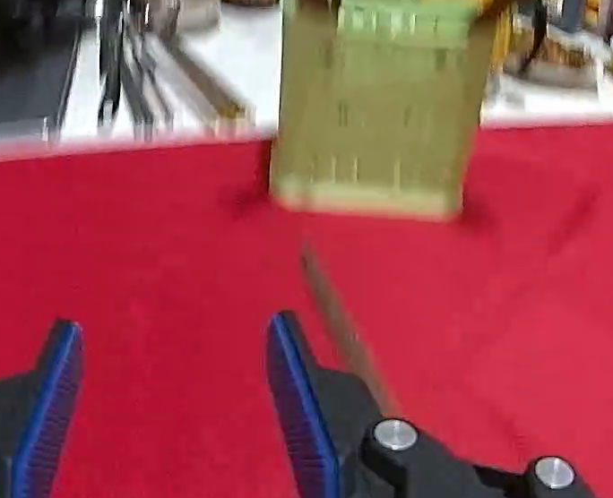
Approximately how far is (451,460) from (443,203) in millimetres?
320

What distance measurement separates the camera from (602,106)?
60.3 cm

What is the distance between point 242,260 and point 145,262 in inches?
2.25

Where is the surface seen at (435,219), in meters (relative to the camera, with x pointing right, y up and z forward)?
(0.090, 0.019, 0.379)

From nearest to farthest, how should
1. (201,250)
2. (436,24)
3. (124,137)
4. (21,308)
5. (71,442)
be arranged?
1. (71,442)
2. (21,308)
3. (201,250)
4. (436,24)
5. (124,137)

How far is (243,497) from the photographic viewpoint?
0.214m

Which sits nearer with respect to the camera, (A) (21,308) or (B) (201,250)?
(A) (21,308)

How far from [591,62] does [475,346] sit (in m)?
0.544

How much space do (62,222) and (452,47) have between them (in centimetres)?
26.9

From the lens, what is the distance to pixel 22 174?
1.201 ft

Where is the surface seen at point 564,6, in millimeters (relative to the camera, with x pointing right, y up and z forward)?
(464, 387, 809)

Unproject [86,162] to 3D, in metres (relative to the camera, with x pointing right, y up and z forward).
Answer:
(-0.164, 0.064, 0.387)

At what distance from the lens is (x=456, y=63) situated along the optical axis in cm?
31.6

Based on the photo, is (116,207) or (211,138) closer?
(116,207)

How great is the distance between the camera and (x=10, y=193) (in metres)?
0.346

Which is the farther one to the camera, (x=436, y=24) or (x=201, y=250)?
(x=436, y=24)

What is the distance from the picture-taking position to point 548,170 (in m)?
0.453

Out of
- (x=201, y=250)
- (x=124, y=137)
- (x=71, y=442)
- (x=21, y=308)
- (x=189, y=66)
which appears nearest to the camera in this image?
(x=71, y=442)

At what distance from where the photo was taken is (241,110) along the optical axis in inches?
18.89

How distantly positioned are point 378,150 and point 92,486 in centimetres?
26.0

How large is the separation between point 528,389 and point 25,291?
28.1cm

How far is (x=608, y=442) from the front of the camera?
249 millimetres

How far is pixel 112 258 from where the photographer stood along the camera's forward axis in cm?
31.3
